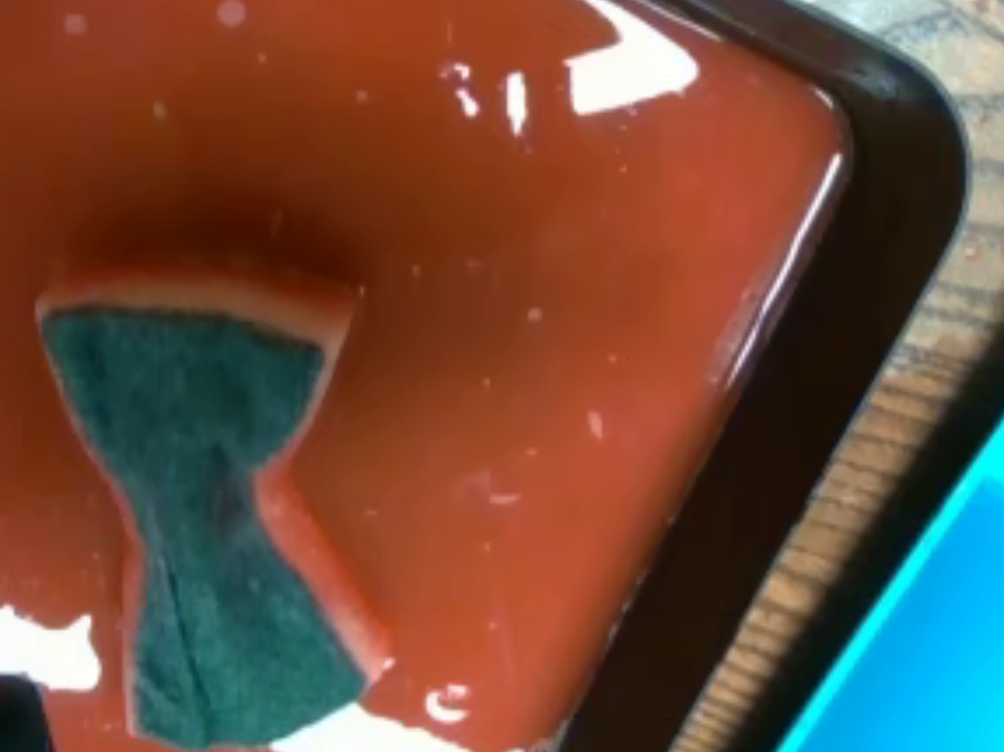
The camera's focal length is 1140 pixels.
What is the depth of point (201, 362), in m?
0.194
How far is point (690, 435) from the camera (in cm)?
24.6
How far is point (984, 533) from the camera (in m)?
0.270
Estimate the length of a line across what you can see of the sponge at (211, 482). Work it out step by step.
Physical size ~ 9.1 cm
Endpoints: (194, 271), (232, 741)
Size in the image = sqrt((232 - 194)**2 + (741 - 271)**2) = 472 px
